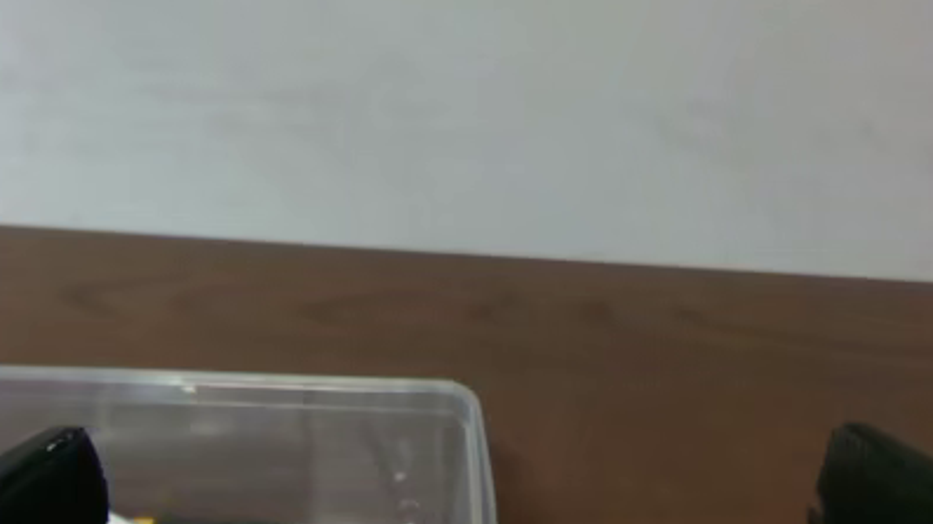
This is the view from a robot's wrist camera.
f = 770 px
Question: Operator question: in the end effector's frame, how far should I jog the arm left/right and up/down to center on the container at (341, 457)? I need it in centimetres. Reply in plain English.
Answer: The sideways and vertical offset from the gripper's axis to the container at (341, 457) is 5.5 cm left and 20.8 cm down.

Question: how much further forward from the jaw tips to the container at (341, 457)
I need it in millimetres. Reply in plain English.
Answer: In the gripper's forward direction, the gap from the tips to the container at (341, 457) measures 231 mm.

